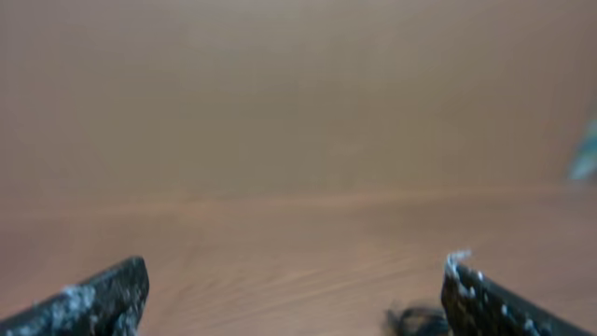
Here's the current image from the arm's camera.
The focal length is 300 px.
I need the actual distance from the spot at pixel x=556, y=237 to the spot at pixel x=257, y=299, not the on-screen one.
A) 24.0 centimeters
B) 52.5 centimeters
B
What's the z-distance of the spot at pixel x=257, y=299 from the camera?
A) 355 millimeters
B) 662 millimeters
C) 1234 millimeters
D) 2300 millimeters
A
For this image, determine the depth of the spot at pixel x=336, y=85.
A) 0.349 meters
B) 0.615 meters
B
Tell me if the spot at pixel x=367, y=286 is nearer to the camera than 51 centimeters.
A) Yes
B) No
A
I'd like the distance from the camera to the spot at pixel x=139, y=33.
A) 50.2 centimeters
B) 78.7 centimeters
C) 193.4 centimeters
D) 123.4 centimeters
A
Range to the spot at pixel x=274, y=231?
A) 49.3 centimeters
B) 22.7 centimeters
A
